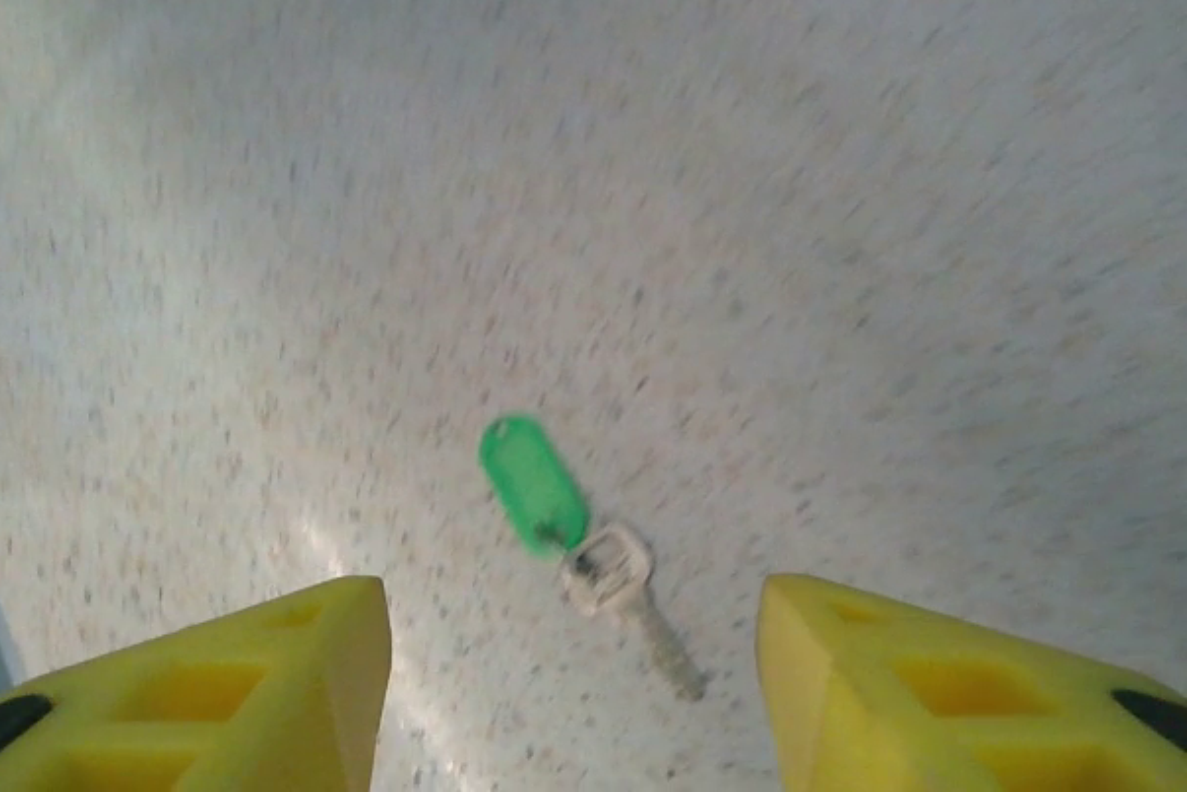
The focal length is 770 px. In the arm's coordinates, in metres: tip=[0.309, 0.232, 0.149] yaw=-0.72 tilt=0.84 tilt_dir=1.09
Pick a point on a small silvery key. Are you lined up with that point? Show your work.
Small silvery key: pixel (630, 595)
Going straight down, the gripper lands at: (698, 606)
Gap right in the picture ~ -0.020 m
Gap up in the picture ~ 0.003 m
Picture right, in the arm's axes = (cos(yaw), sin(yaw)) = (cos(-0.72), sin(-0.72)) = (0.752, -0.659)
Picture up, in the arm's axes = (-sin(yaw), cos(yaw)) = (0.659, 0.752)
Move = gap right * picture right + gap up * picture up = -0.020 * (0.752, -0.659) + 0.003 * (0.659, 0.752) = (-0.013, 0.015) m
Target = tip + move = (0.309, 0.232) + (-0.013, 0.015) = (0.296, 0.247) m
Distance to move = sqrt((-0.013)**2 + 0.015**2) = 0.01985 m
Lined up (within 0.02 m)? 0.01985 < 0.02, so yes
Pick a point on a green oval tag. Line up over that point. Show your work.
Green oval tag: pixel (530, 481)
Going straight down, the gripper lands at: (698, 606)
Gap right in the picture ~ -0.050 m
Gap up in the picture ~ 0.037 m
Picture right, in the arm's axes = (cos(yaw), sin(yaw)) = (cos(-0.72), sin(-0.72)) = (0.752, -0.659)
Picture up, in the arm's axes = (-sin(yaw), cos(yaw)) = (0.659, 0.752)
Move = gap right * picture right + gap up * picture up = -0.050 * (0.752, -0.659) + 0.037 * (0.659, 0.752) = (-0.013, 0.061) m
Target = tip + move = (0.309, 0.232) + (-0.013, 0.061) = (0.296, 0.293) m
Distance to move = sqrt((-0.013)**2 + 0.061**2) = 0.062 m
Lined up before the move (within 0.02 m)? 0.062 >= 0.02, so no
